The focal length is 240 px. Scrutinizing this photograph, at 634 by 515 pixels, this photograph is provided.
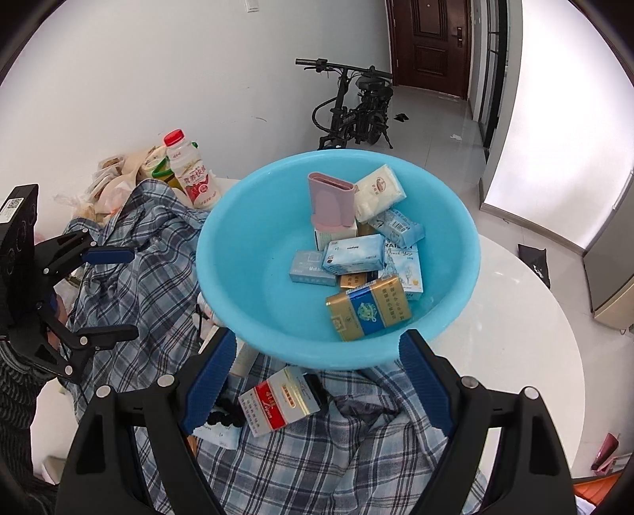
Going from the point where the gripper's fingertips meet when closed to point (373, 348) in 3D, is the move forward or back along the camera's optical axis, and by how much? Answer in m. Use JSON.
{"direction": "forward", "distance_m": 0.029}

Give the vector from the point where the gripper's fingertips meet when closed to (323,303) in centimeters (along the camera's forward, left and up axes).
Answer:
(18.6, -0.9, -1.2)

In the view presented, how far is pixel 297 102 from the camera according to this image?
4.200 ft

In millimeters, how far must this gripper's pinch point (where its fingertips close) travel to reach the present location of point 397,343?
65

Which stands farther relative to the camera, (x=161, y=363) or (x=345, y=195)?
(x=161, y=363)

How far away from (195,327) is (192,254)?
0.421 feet

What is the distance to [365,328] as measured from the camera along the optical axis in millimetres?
262

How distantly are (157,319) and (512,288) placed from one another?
1.844ft

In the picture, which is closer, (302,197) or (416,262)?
(416,262)

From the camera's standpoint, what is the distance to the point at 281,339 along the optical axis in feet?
0.552

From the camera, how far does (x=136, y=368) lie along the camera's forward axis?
0.288 metres

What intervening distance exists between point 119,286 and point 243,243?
0.281 metres

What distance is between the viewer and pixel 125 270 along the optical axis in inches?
14.25

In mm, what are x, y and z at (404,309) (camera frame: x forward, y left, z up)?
(251, -97, -48)

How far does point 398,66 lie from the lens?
2.615 metres

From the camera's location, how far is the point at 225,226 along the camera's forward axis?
0.275m

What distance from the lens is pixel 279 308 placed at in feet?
1.035

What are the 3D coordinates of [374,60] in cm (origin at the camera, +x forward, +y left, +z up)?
(208.1, -70.8, 247.6)

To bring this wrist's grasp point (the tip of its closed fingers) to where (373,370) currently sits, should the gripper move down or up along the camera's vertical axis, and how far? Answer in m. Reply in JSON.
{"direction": "down", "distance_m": 0.075}

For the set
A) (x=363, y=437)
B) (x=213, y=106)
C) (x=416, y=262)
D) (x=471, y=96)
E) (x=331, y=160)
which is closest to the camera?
(x=363, y=437)

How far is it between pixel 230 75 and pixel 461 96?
3.527 metres

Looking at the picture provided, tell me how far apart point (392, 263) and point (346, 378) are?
14.8 centimetres

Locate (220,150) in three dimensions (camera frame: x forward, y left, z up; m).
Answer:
(0.950, 0.430, 0.519)

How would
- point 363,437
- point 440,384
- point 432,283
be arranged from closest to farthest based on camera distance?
1. point 440,384
2. point 363,437
3. point 432,283

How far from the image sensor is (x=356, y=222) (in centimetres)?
32.8

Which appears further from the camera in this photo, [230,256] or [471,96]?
[471,96]

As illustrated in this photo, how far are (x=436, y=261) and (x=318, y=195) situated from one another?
0.537ft
